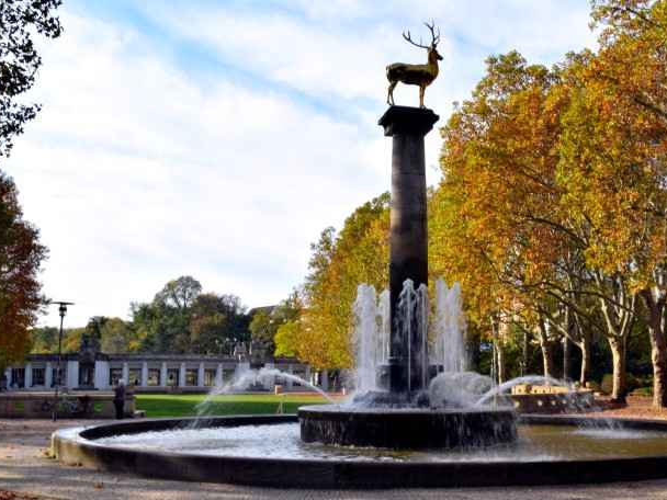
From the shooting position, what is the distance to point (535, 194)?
32.0 m

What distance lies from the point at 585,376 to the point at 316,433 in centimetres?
2761

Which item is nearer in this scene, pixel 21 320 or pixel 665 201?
pixel 665 201

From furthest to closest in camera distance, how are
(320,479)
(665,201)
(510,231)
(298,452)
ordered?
(510,231), (665,201), (298,452), (320,479)

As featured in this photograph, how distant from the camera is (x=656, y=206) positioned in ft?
81.6

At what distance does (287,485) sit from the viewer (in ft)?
34.4

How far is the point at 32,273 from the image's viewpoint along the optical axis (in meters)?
48.2

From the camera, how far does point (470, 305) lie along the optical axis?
35.3 meters

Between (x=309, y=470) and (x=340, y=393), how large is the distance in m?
64.1

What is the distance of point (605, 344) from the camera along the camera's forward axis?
175ft

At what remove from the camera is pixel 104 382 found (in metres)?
80.2

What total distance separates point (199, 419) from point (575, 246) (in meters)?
21.0

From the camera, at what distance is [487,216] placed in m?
30.5

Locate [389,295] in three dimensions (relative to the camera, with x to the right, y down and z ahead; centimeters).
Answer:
(126, 101, 1716)

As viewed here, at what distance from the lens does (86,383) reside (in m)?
79.2

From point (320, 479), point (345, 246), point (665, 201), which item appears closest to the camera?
point (320, 479)

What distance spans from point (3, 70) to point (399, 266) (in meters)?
9.24

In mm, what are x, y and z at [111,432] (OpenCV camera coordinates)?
(-4956, 4084, 17549)

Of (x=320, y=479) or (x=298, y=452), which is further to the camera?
(x=298, y=452)

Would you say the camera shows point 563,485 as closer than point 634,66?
Yes

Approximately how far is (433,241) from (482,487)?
2866 centimetres

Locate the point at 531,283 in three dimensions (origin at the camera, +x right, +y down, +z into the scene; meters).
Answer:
(8.49, 1.43, 32.79)

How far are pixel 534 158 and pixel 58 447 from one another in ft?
75.2
